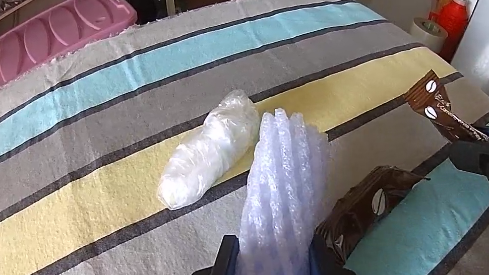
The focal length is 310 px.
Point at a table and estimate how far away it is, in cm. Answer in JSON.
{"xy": [25, 163], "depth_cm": 15.9}
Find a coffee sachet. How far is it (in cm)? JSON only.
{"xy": [359, 209], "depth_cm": 14.2}
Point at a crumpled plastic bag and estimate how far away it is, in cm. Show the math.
Position in the image: (207, 154)
Endpoints: (160, 200), (254, 106)
Span in the image = √((254 - 160)² + (200 - 106)²) = 133 px
Actual span ≈ 7.0 cm
Distance = focal length · actual span / span in the image = 310 · 7.0 / 133 = 16.3 cm
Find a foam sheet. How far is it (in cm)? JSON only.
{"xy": [279, 234], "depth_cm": 10.0}
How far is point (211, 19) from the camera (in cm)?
26.7
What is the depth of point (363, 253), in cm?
14.6
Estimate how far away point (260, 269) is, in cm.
9.4
